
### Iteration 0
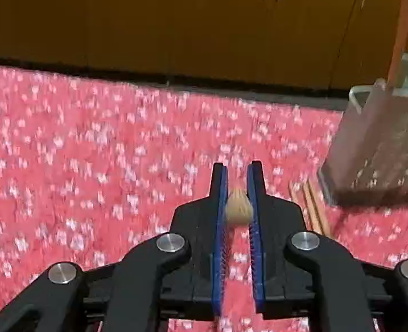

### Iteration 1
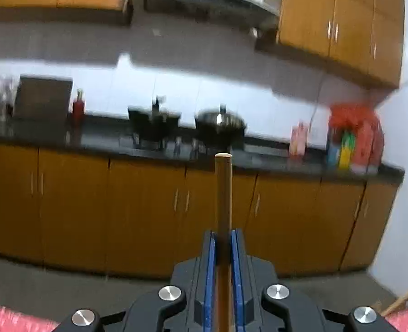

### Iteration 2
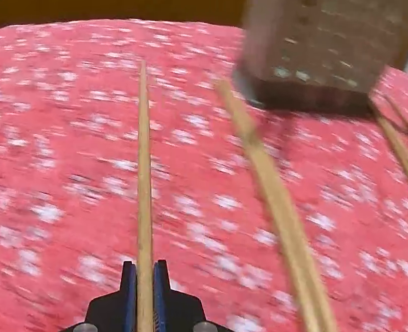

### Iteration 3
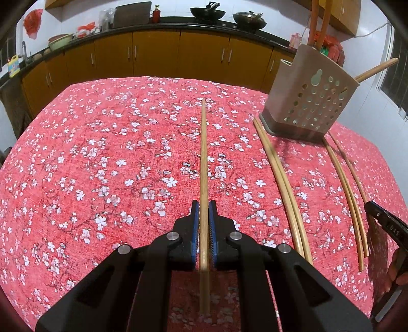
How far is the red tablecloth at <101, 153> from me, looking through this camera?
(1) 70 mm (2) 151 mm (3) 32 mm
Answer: 2
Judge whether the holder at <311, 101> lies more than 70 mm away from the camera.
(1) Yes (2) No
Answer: 1
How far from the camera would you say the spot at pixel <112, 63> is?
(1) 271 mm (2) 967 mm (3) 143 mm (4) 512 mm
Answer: 2
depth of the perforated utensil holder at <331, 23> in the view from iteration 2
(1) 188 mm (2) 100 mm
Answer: 1
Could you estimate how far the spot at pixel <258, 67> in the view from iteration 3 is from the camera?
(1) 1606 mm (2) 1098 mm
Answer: 2
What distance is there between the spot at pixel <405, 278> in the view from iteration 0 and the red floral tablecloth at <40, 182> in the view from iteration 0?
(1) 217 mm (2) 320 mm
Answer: 2
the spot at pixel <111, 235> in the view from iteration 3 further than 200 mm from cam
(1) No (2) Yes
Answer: 1
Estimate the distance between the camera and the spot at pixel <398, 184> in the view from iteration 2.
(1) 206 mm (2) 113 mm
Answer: 1
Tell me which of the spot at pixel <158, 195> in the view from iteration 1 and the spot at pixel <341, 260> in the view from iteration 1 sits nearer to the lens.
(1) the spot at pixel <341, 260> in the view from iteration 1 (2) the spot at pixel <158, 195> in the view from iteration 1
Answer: 2
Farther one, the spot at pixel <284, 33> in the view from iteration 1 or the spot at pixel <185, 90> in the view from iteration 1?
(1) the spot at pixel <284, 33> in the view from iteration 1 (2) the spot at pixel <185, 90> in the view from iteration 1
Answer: 2
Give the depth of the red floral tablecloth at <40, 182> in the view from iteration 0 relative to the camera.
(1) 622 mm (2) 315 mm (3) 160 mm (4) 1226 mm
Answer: 2
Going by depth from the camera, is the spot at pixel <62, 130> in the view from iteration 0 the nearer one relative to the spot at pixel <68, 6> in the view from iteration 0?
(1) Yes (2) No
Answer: 1
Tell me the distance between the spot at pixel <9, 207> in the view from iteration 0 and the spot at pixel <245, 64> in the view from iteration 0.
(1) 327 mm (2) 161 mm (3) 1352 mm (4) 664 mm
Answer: 3
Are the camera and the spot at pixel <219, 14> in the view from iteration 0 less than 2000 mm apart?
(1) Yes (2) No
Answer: 1
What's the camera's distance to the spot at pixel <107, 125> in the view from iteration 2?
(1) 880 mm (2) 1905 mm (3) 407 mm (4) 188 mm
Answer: 4
